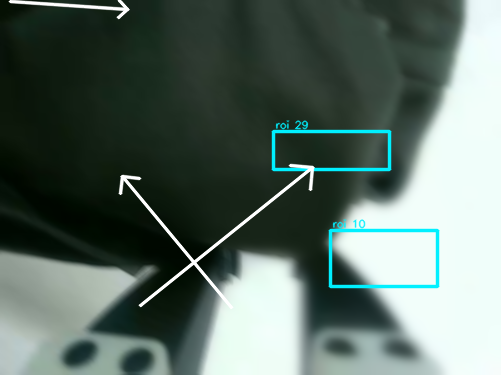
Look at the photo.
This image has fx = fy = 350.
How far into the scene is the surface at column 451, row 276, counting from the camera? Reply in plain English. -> Somewhere near 129 mm.
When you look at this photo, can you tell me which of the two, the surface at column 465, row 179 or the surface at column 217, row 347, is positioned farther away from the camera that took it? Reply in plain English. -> The surface at column 217, row 347.
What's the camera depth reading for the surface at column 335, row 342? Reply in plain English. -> Around 76 mm.
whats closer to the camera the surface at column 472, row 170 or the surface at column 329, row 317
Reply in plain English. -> The closer one is the surface at column 329, row 317.
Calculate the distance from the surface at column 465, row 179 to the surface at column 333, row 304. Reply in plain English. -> Best guess: 57 mm.
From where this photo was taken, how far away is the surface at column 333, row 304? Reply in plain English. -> 90 mm.
